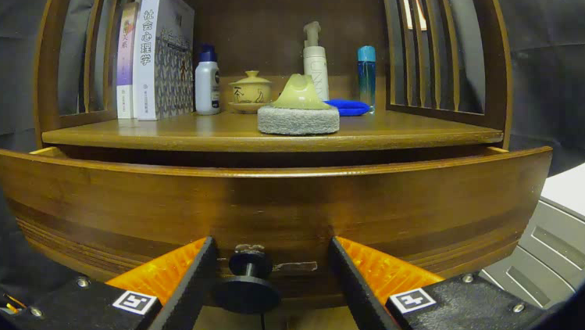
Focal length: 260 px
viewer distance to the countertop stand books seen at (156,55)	29.7 cm
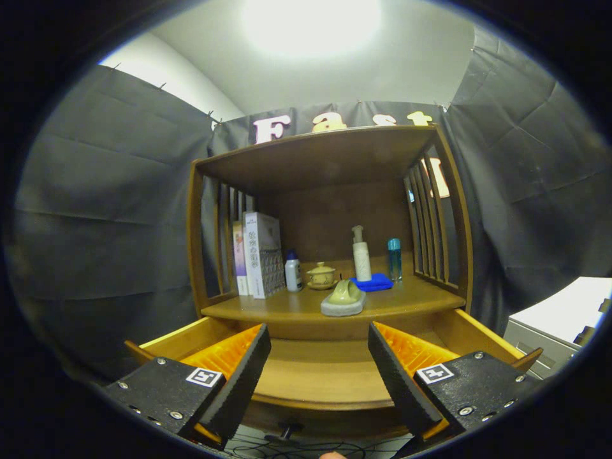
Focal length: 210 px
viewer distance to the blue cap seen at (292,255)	56.8 cm
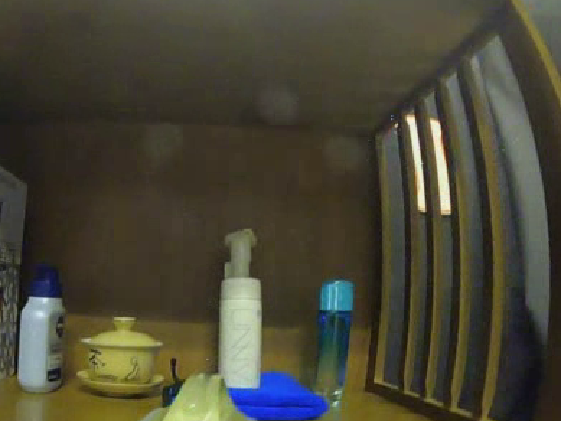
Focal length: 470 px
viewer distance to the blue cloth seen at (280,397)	36.9 cm
